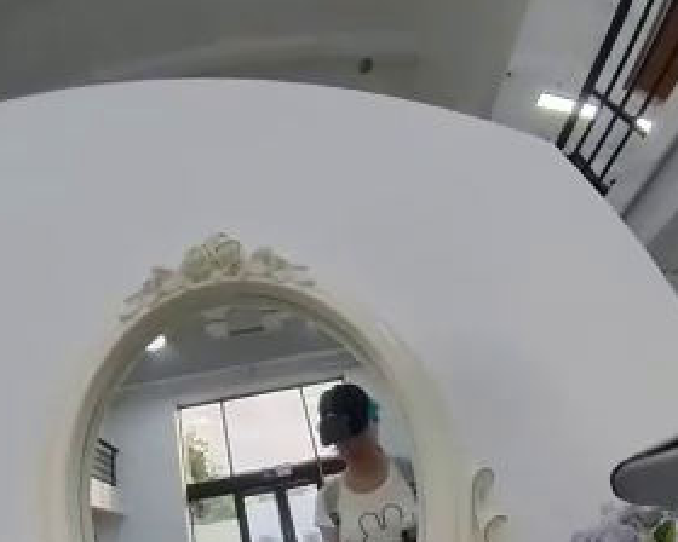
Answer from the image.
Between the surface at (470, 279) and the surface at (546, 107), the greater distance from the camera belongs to the surface at (546, 107).
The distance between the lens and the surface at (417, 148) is 98.8 centimetres.
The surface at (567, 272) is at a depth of 73.2 centimetres.
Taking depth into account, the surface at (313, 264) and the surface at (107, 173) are 62.1 centimetres apart.
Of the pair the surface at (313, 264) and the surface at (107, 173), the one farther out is the surface at (107, 173).
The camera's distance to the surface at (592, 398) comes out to 52.7 centimetres.
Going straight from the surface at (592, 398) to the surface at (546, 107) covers 537.7 centimetres.
